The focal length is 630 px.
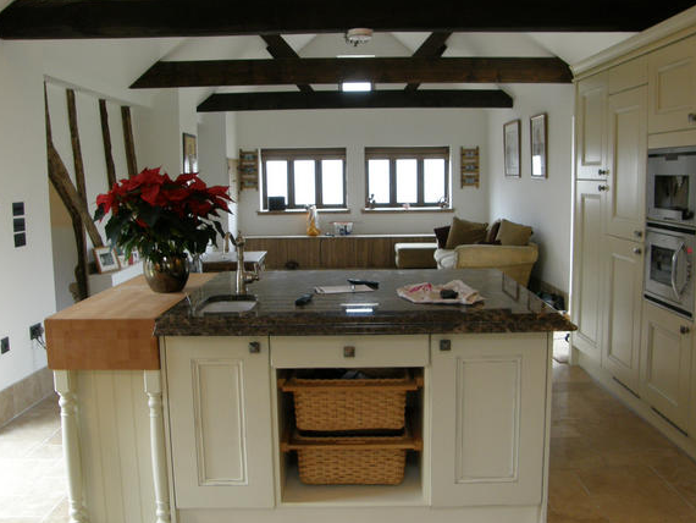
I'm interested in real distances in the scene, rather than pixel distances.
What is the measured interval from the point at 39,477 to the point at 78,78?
9.99 ft

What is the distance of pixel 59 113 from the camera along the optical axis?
489 centimetres

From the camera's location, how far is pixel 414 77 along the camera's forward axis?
5.98 m

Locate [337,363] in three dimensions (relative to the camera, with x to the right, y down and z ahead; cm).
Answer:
(-4, 36, 227)

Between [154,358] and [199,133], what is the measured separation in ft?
21.9

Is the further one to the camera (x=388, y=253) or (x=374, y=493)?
(x=388, y=253)

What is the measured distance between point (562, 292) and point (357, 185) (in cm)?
391

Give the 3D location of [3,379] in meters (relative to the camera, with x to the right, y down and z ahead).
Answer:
(-1.98, 0.67, 3.66)

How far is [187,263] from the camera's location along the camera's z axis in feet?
8.76

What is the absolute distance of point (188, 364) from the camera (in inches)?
89.7

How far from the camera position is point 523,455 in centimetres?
231

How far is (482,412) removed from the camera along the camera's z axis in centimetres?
229

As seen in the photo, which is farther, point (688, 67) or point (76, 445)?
point (688, 67)

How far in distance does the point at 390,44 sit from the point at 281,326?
7.19m

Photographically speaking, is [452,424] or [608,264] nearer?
[452,424]

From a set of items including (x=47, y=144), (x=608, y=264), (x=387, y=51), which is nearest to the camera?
(x=608, y=264)

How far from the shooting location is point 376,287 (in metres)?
2.70

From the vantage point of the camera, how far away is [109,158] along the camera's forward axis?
581cm

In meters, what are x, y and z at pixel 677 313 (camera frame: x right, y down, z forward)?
(1.57, 0.25, 2.99)

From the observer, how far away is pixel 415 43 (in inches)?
315

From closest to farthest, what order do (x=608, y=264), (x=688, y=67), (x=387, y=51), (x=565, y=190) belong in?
(x=688, y=67) → (x=608, y=264) → (x=565, y=190) → (x=387, y=51)

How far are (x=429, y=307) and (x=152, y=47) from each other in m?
4.52

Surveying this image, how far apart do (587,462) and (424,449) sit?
3.78 feet
